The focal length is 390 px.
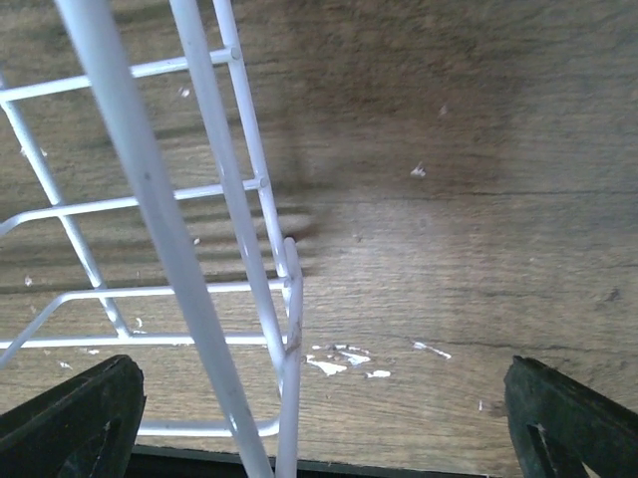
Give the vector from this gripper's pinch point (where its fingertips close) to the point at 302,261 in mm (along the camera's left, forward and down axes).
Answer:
(7, 38, -27)

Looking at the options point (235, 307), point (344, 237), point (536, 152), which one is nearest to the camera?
point (536, 152)

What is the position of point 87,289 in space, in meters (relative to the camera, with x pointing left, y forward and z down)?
(0.093, 0.156, 0.020)

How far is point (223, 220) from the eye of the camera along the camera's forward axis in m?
0.131

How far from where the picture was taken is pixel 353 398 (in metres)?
0.162

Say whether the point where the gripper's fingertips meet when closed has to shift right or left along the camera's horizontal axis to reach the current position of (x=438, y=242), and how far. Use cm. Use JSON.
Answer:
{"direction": "right", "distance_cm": 3.7}

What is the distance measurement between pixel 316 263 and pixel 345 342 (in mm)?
36

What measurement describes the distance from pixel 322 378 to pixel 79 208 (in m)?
0.113

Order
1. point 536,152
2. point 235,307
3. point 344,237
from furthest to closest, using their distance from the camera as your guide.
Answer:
point 235,307 → point 344,237 → point 536,152

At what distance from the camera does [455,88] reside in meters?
0.101

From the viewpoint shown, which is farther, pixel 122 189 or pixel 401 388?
pixel 401 388

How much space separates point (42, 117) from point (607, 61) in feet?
0.528

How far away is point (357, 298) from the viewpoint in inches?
5.41

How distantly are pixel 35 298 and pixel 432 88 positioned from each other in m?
0.175

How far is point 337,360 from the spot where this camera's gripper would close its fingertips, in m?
0.060

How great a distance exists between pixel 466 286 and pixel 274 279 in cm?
6.5

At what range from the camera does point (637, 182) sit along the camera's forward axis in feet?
0.343

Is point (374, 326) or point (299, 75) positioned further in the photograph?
point (374, 326)

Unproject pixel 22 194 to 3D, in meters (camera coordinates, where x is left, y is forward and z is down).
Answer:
(0.106, 0.139, -0.016)

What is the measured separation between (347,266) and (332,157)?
0.038 m

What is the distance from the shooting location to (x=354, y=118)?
0.355ft

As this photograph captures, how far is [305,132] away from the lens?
112mm

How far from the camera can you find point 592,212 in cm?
11.0

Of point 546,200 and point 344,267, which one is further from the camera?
point 344,267

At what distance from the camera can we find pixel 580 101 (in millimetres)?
98

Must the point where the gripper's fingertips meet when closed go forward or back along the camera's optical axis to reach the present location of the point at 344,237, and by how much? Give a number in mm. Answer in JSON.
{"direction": "forward", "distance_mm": 31}

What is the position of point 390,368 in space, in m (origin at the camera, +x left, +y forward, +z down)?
(-0.028, 0.151, 0.051)
